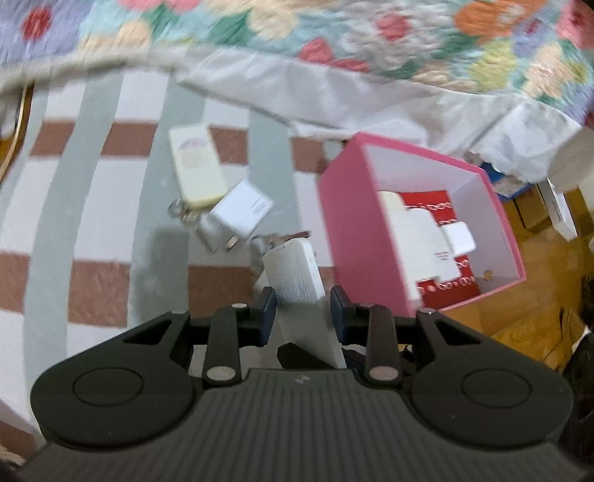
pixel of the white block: (297,276)
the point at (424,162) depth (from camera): 36.5 cm
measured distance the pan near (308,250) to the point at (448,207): No pan visible
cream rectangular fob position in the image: (195,169)
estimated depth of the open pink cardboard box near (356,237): 28.7 cm
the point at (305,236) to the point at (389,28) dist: 28.8 cm
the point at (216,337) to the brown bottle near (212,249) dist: Not in frame
